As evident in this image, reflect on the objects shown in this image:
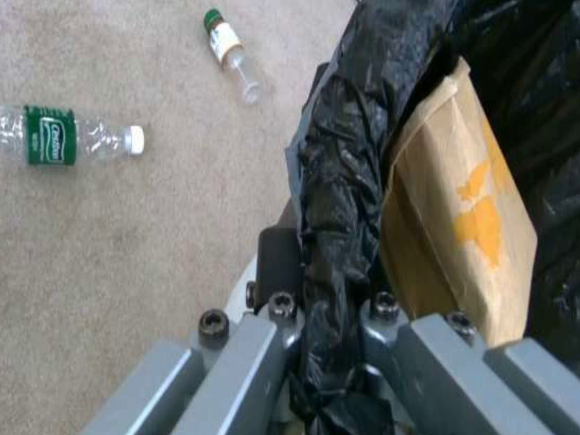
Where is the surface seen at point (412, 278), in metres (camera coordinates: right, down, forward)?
(0.049, 0.019, 0.140)

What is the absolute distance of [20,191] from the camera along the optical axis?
429 millimetres

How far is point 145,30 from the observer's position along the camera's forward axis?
0.64 meters

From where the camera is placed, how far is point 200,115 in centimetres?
62.2

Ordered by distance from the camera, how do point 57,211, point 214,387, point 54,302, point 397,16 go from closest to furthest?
point 214,387 → point 397,16 → point 54,302 → point 57,211

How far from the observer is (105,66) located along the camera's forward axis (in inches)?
22.20

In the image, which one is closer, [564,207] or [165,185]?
[564,207]

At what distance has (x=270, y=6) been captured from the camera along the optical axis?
0.86 metres

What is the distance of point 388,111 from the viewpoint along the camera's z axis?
0.10 m

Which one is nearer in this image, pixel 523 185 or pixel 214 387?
pixel 214 387

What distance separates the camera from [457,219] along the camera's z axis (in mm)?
119

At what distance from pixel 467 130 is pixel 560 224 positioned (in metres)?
0.11

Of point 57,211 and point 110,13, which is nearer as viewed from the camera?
point 57,211

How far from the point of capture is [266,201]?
0.62 metres

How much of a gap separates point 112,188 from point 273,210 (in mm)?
262

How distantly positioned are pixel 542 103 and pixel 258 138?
53.2 centimetres

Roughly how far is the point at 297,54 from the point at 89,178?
53.8 cm

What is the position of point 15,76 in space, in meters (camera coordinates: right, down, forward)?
(-0.397, -0.153, 0.484)

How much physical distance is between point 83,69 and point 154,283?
0.973ft

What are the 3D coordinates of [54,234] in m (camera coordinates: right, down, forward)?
(-0.301, 0.017, 0.429)

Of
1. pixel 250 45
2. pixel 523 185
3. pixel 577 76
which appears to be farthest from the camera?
pixel 250 45

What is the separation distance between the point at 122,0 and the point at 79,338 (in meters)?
0.48

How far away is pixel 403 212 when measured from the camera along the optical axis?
138 millimetres
